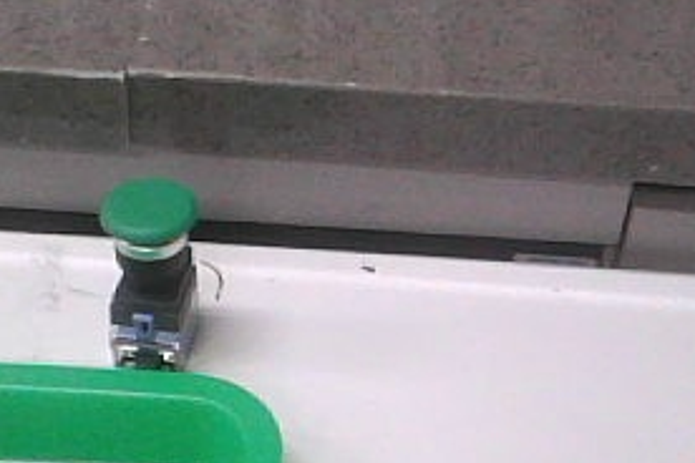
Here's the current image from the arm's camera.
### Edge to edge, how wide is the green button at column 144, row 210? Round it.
roughly 4 cm

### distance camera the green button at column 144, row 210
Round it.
roughly 48 cm

